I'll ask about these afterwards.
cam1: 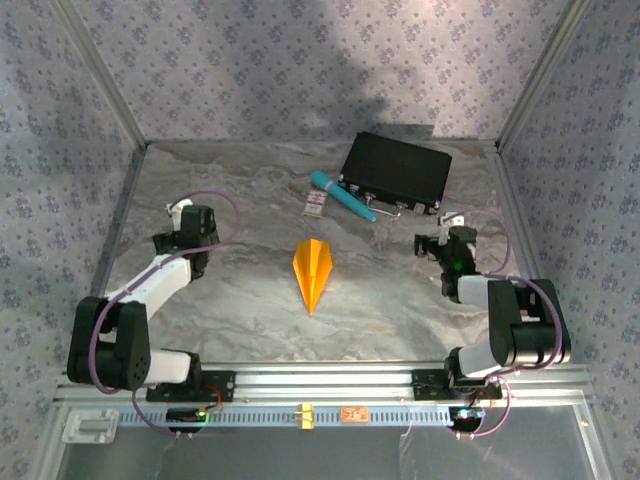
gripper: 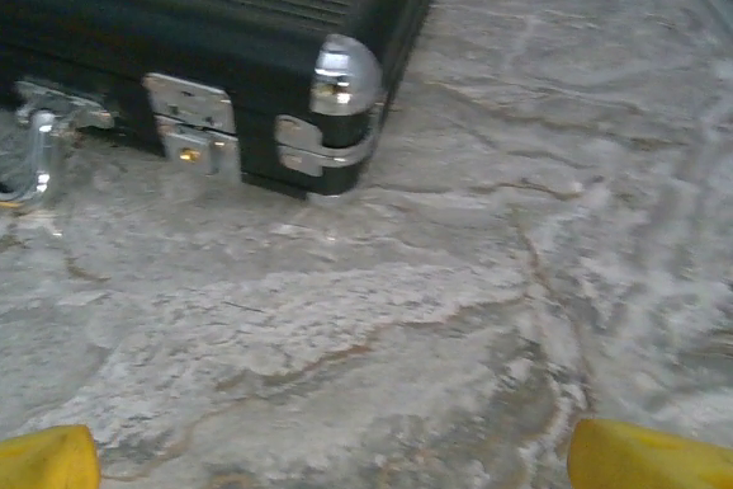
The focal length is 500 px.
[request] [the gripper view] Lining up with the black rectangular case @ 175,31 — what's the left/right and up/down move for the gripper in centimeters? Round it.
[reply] 4 to the left and 7 up
